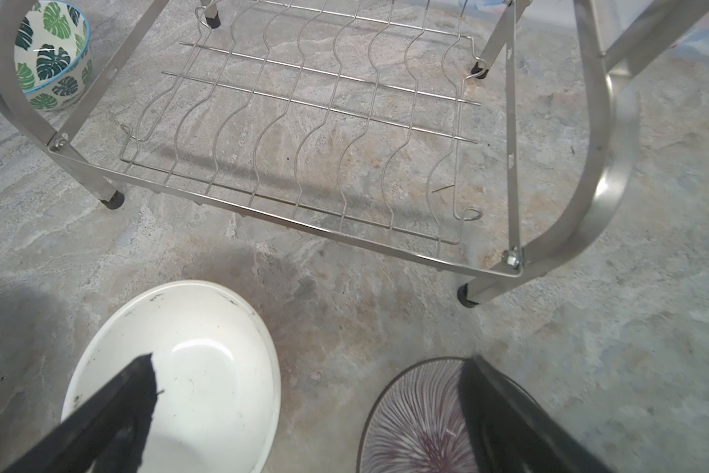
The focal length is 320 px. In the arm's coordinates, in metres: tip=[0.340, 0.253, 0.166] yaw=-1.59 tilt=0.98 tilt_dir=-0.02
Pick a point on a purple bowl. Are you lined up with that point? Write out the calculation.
Purple bowl: at (416, 424)
Where the gripper would land if lowered vertically: (306, 378)
Error right in the picture ≈ 0.071 m
Error up in the picture ≈ -0.026 m
Picture right, in the arm's axes = (cos(yaw), sin(yaw)) = (cos(-1.59), sin(-1.59)) = (-0.019, -1.000)
Picture up, in the arm's axes = (-sin(yaw), cos(yaw)) = (1.000, -0.019)
Move = error right × picture right + error up × picture up = 0.071 × (-0.019, -1.000) + (-0.026) × (1.000, -0.019) = (-0.027, -0.071) m
Goal = tip + move = (0.340, 0.253) + (-0.027, -0.071) = (0.313, 0.182) m
Length of the move = √((-0.027)² + (-0.071)²) = 0.076 m
Lined up (within 0.02 m)? 0.076 ≥ 0.02, so no
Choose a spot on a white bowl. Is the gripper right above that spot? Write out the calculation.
White bowl: at (197, 375)
Where the gripper would land if lowered vertically: (306, 378)
Error right in the picture ≈ -0.077 m
Error up in the picture ≈ 0.004 m
Picture right, in the arm's axes = (cos(yaw), sin(yaw)) = (cos(-1.59), sin(-1.59)) = (-0.019, -1.000)
Picture up, in the arm's axes = (-sin(yaw), cos(yaw)) = (1.000, -0.019)
Move = error right × picture right + error up × picture up = -0.077 × (-0.019, -1.000) + 0.004 × (1.000, -0.019) = (0.005, 0.077) m
Goal = tip + move = (0.340, 0.253) + (0.005, 0.077) = (0.345, 0.330) m
Length of the move = √(0.005² + 0.077²) = 0.077 m
Lined up (within 0.02 m)? 0.077 ≥ 0.02, so no
